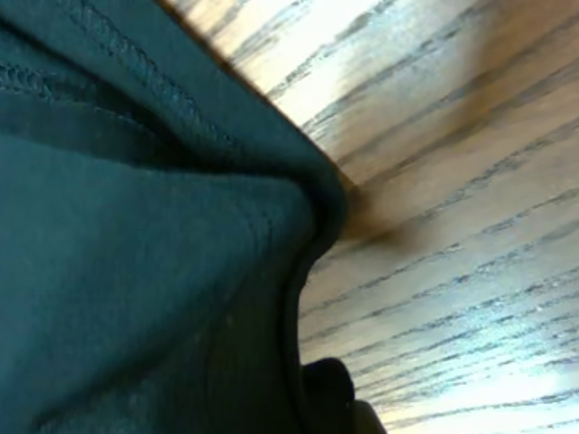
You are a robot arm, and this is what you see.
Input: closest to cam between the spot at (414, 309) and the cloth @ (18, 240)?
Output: spot at (414, 309)
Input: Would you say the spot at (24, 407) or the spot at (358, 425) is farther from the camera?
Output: spot at (24, 407)
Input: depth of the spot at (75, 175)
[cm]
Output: 14.1
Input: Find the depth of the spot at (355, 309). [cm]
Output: 13.2
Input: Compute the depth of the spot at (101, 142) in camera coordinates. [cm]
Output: 13.4
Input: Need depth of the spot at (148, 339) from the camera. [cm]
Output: 15.5
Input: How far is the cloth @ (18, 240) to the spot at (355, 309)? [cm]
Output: 10.1
